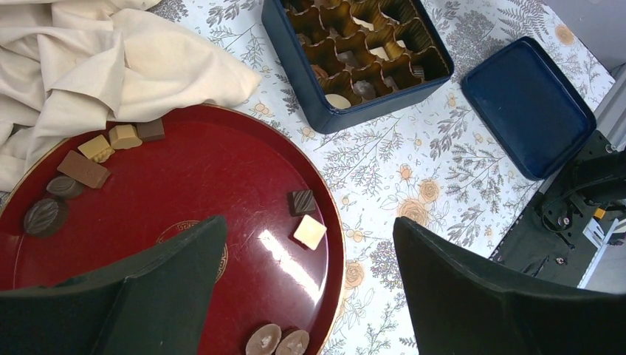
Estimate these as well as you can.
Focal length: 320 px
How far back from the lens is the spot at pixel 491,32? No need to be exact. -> Roughly 0.50 meters
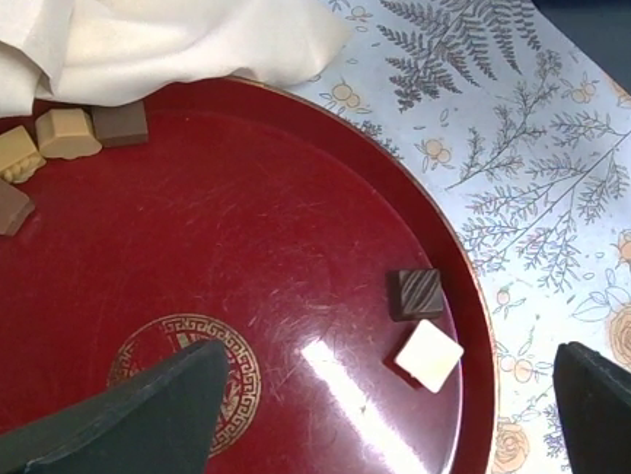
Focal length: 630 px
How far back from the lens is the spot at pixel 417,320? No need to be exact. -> Roughly 0.32 meters
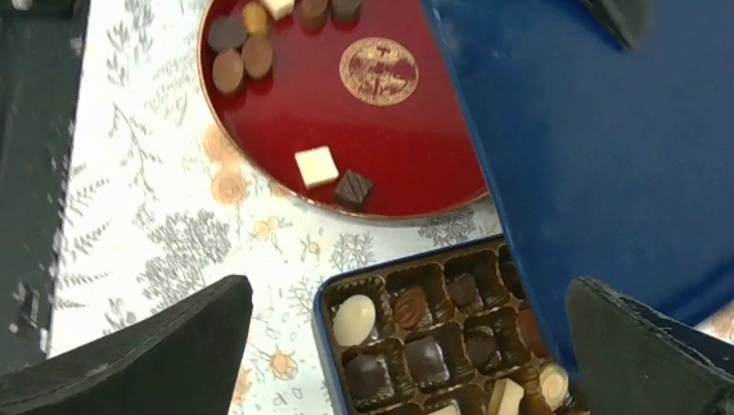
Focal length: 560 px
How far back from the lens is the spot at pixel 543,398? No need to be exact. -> Roughly 0.38 meters
